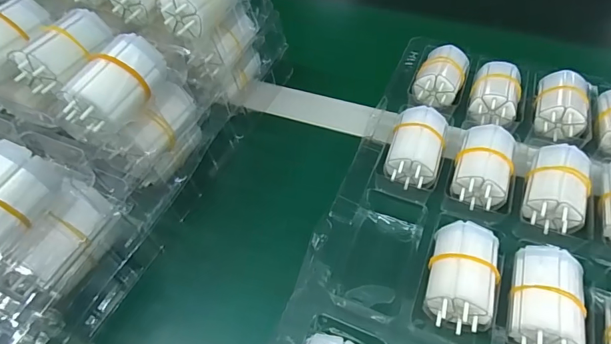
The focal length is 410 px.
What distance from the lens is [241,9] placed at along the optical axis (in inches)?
12.78

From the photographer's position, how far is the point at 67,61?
26.1 cm

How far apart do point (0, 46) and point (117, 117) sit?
0.105 m

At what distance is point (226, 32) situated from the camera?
32.1 centimetres

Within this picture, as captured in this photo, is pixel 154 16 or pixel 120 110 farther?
pixel 154 16

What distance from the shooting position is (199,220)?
0.320 metres

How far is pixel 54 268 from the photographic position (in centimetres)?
22.6

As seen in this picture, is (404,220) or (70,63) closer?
(70,63)

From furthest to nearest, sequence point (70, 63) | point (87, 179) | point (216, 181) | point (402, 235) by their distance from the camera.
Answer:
1. point (216, 181)
2. point (402, 235)
3. point (70, 63)
4. point (87, 179)

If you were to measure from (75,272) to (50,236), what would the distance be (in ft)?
0.108

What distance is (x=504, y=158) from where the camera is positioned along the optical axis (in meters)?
0.296

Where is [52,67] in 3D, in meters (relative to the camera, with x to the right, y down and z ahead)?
(-0.157, -0.065, 0.254)

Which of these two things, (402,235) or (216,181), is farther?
(216,181)

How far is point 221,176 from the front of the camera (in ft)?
1.116

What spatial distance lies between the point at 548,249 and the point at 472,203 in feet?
0.204

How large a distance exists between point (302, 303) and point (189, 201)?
0.117 m

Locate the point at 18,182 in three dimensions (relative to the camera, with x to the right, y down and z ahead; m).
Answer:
(-0.137, 0.005, 0.197)

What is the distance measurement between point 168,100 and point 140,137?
0.033 meters

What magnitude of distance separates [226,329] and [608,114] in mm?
347

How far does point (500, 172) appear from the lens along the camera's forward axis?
0.971 feet

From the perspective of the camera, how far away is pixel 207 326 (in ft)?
0.890

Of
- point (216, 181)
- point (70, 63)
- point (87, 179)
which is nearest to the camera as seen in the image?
point (87, 179)

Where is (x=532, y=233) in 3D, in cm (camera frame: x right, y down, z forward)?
(16.3, 4.3, 29.3)
